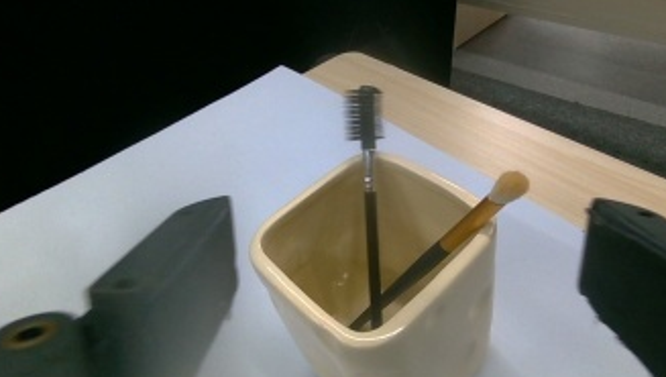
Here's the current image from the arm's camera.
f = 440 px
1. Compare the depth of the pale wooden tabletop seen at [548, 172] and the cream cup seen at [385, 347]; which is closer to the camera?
cream cup
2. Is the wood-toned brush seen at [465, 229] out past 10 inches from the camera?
no
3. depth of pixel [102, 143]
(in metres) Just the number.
0.774
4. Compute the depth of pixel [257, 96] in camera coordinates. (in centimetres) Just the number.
49.9
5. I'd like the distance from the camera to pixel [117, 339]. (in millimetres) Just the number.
66
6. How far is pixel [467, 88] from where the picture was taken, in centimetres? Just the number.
157.9
